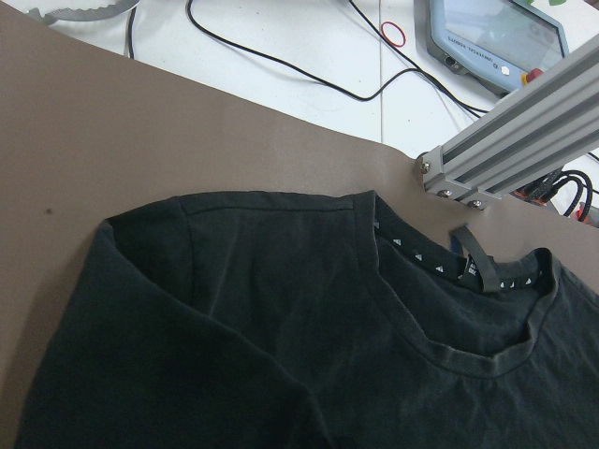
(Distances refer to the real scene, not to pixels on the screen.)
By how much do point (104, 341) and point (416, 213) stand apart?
0.24 metres

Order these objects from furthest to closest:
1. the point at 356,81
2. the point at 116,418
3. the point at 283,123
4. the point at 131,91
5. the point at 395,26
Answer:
the point at 395,26 → the point at 356,81 → the point at 283,123 → the point at 131,91 → the point at 116,418

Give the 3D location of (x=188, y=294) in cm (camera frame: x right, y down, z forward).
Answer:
(-6.0, 3.6, 23.4)

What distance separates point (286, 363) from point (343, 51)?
0.42 m

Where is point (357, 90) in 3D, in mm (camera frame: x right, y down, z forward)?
(70, -165, 526)

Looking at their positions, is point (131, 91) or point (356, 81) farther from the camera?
point (356, 81)

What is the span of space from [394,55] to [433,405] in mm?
460

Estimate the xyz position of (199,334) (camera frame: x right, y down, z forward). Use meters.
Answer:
(-0.051, 0.054, 0.220)

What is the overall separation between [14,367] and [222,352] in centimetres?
9.4

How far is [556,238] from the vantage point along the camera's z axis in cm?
41.2

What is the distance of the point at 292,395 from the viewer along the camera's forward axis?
0.23 metres

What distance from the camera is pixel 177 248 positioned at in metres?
0.24

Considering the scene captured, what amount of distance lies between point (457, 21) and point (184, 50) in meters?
0.42

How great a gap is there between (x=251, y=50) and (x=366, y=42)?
17.6 cm

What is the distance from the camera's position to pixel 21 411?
193 millimetres

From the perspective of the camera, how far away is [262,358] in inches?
9.11

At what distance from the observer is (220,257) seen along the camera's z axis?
250mm

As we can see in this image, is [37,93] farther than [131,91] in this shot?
No

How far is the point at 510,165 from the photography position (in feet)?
1.02

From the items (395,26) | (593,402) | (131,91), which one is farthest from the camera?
(395,26)

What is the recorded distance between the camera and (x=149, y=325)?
21.1cm

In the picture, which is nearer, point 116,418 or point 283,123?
point 116,418

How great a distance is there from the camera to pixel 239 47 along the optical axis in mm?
467
